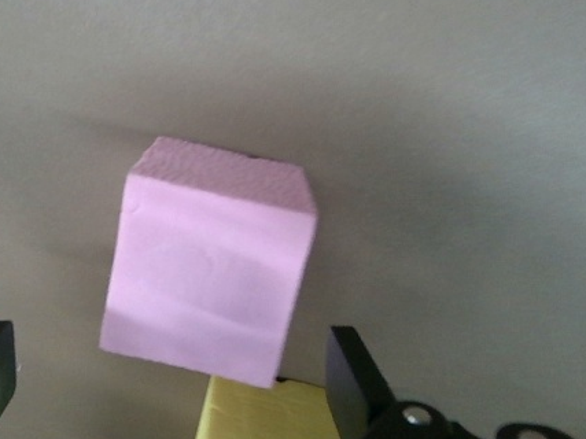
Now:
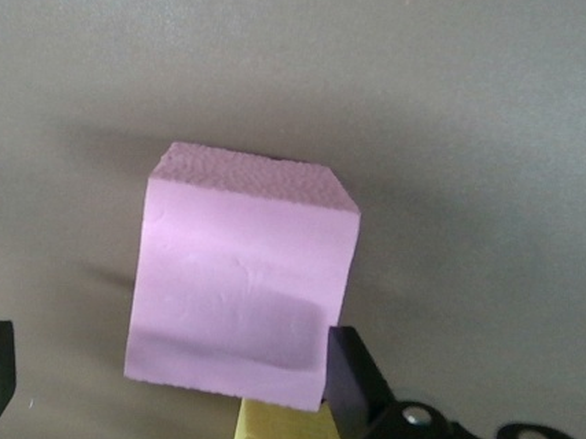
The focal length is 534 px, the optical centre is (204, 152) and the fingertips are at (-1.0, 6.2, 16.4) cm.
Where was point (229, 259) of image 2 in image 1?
[197, 250]
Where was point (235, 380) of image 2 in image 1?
[199, 357]
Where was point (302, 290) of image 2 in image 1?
[261, 281]
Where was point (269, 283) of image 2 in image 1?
[232, 273]
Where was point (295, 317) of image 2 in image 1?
[254, 304]
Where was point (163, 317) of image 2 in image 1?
[136, 298]
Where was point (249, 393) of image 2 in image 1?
[211, 369]
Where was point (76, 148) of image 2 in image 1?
[68, 137]
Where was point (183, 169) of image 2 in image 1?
[161, 166]
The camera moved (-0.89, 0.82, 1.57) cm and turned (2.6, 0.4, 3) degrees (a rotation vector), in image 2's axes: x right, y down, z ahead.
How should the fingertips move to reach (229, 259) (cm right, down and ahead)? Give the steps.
Match in image 1: (197, 250)
Lens distortion: small
Corrected for the turn = (197, 250) rotated by (-2.6, -0.4, -3) degrees = (199, 276)
Parallax in x = 199 - 229 = -30 px
Pixels from centre = 199 - 204 = -5 px
Depth = (focal length * move right - pixels from centre * move ahead) / parallax = (534 * (-0.89) - (-5) * 1.57) / (-30) = (-475.26 - (-7.85)) / (-30) = -467.41 / (-30) = 15.6 cm
Right of the camera = (x - centre x) * depth / focal length = (229 - 204) * 15.6 / 534 = 0.7 cm
Down from the camera = (y - centre y) * depth / focal length = (259 - 152) * 15.6 / 534 = 3.1 cm
From the fingertips = (right, down, depth) - fingertips = (0.7, 3.1, 15.6) - (-1.0, 6.2, 16.4) = (1.7, -3.1, -0.8) cm
Between the fingers? no
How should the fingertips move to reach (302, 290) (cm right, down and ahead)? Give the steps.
Match in image 1: (261, 281)
Lens distortion: small
Corrected for the turn = (261, 281) rotated by (-2.6, -0.4, -3) degrees = (265, 304)
Parallax in x = 265 - 302 = -37 px
Pixels from centre = 265 - 204 = 61 px
Depth = (focal length * move right - pixels from centre * move ahead) / parallax = (534 * (-0.89) - 61 * 1.57) / (-37) = (-475.26 - 95.77) / (-37) = -571.03 / (-37) = 15.4 cm
Right of the camera = (x - centre x) * depth / focal length = (302 - 204) * 15.4 / 534 = 2.8 cm
Down from the camera = (y - centre y) * depth / focal length = (290 - 152) * 15.4 / 534 = 4.0 cm
From the fingertips = (right, down, depth) - fingertips = (2.8, 4.0, 15.4) - (-1.0, 6.2, 16.4) = (3.8, -2.2, -1.0) cm
Between the fingers? no
